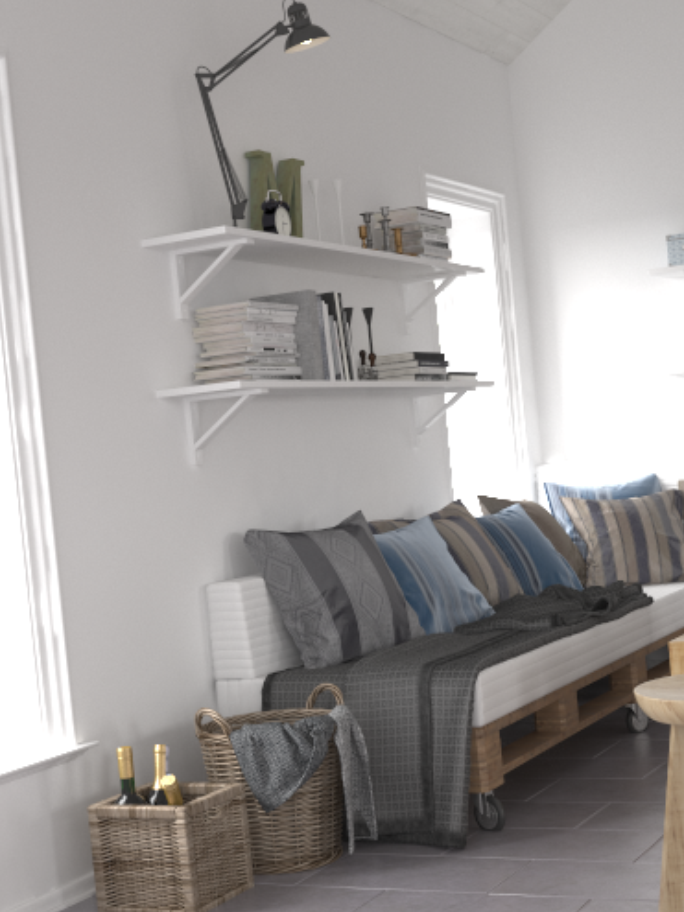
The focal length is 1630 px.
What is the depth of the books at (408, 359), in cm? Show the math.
Edges: (369, 359), (445, 359)
Actual size ~ 26.2 cm
Size in the image = 445 - 369 = 76 px
Depth = focal length * actual size / size in the image = 1630 * 26.2 / 76 = 561.9 cm
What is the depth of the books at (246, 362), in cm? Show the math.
Edges: (197, 361), (297, 361)
Actual size ~ 28.9 cm
Size in the image = 297 - 197 = 100 px
Depth = focal length * actual size / size in the image = 1630 * 28.9 / 100 = 471.1 cm
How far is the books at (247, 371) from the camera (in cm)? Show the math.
Edges: (193, 375), (300, 369)
Actual size ~ 31.1 cm
Size in the image = sqrt((300 - 193)**2 + (375 - 369)**2) = 107 px
Depth = focal length * actual size / size in the image = 1630 * 31.1 / 107 = 473.8 cm
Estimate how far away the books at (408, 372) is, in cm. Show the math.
Edges: (376, 371), (446, 371)
Actual size ~ 24.1 cm
Size in the image = 446 - 376 = 70 px
Depth = focal length * actual size / size in the image = 1630 * 24.1 / 70 = 561.2 cm
